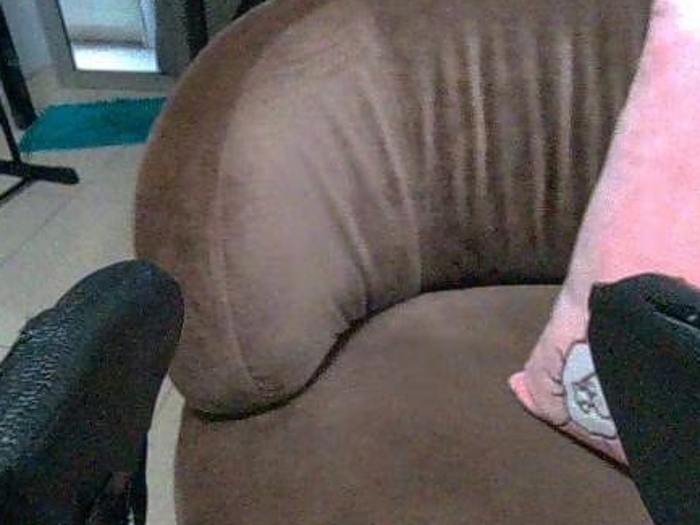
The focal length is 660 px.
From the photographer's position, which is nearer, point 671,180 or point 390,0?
point 671,180

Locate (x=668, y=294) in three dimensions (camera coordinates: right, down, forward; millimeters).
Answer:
(42, 4, 88)

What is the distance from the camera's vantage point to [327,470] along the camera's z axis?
57.4 centimetres

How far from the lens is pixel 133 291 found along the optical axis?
0.09m

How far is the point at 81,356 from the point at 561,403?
1.778 feet

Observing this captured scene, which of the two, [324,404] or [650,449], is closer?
[650,449]

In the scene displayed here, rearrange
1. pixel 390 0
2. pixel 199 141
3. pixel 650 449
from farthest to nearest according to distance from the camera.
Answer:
pixel 390 0
pixel 199 141
pixel 650 449

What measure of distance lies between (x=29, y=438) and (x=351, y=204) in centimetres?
61.0

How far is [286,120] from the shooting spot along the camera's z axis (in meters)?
0.61

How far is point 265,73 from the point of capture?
23.99 inches

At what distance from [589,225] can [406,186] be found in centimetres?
21.5

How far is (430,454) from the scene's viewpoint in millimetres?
574

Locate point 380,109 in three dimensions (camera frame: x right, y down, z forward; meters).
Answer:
(0.032, -0.158, 0.675)

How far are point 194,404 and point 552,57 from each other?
1.675ft

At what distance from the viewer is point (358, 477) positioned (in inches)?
22.15

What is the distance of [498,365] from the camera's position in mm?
665

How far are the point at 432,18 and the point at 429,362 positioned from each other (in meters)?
0.36

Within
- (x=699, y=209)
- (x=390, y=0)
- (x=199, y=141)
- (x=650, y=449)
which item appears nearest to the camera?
(x=650, y=449)

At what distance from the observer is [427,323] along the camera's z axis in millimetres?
738

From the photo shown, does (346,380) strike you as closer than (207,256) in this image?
No

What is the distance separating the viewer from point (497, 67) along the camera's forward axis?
0.70 m

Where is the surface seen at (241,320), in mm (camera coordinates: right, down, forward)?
(-93, 50, 569)

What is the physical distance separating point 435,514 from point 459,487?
33mm
